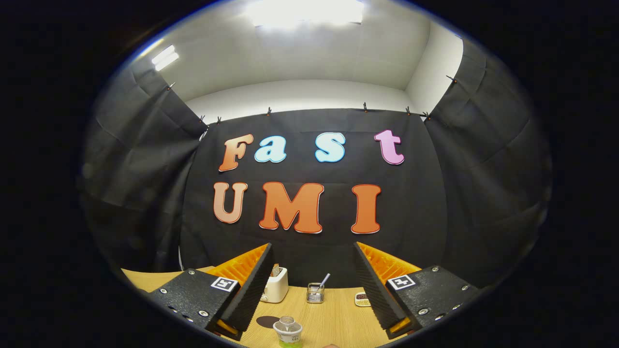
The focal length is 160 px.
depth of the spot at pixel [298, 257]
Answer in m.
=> roughly 0.723 meters
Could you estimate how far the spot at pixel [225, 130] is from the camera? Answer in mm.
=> roughly 1082 millimeters
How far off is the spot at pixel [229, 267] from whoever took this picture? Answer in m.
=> roughly 0.090 meters
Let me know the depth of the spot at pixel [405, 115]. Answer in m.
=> roughly 0.944 meters
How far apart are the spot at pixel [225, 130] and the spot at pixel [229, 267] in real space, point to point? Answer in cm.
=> roughly 129.7 centimeters
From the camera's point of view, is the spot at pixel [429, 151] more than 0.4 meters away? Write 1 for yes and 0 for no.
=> 1
